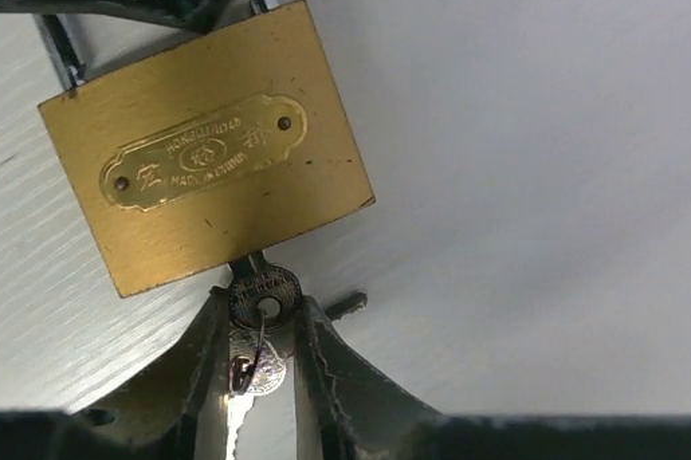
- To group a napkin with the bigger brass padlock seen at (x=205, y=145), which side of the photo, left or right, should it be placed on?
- left
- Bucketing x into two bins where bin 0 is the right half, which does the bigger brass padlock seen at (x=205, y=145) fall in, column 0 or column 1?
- column 1
